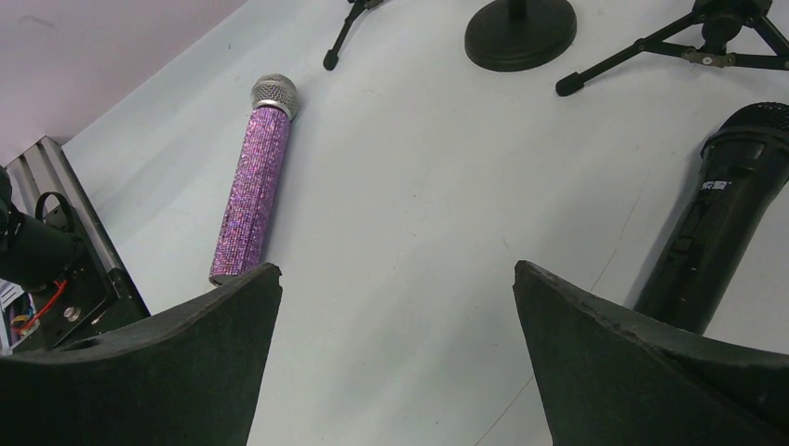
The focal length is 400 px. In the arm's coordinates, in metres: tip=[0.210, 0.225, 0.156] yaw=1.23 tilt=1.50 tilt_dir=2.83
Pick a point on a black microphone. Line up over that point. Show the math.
Black microphone: pixel (743, 177)
Going straight down, the gripper lands at: (464, 370)
Error right in the picture ≈ 0.179 m
Error up in the picture ≈ 0.084 m
Picture right, in the arm's axes = (cos(yaw), sin(yaw)) = (cos(1.23), sin(1.23)) = (0.334, 0.942)
Picture up, in the arm's axes = (-sin(yaw), cos(yaw)) = (-0.942, 0.334)
Move = error right × picture right + error up × picture up = 0.179 × (0.334, 0.942) + 0.084 × (-0.942, 0.334) = (-0.019, 0.197) m
New position = tip + move = (0.210, 0.225) + (-0.019, 0.197) = (0.191, 0.422) m
Distance to move = √((-0.019)² + 0.197²) = 0.198 m
Lined up already (within 0.02 m)? 0.198 ≥ 0.02, so no
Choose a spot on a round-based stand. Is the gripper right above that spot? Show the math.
Round-based stand: pixel (521, 30)
Going straight down, the gripper lands at: (464, 370)
Error right in the picture ≈ 0.091 m
Error up in the picture ≈ 0.311 m
Picture right, in the arm's axes = (cos(yaw), sin(yaw)) = (cos(1.23), sin(1.23)) = (0.334, 0.942)
Picture up, in the arm's axes = (-sin(yaw), cos(yaw)) = (-0.942, 0.334)
Move = error right × picture right + error up × picture up = 0.091 × (0.334, 0.942) + 0.311 × (-0.942, 0.334) = (-0.263, 0.190) m
New position = tip + move = (0.210, 0.225) + (-0.263, 0.190) = (-0.053, 0.415) m
Distance to move = √((-0.263)² + 0.190²) = 0.324 m
Lined up (within 0.02 m)? 0.324 ≥ 0.02, so no
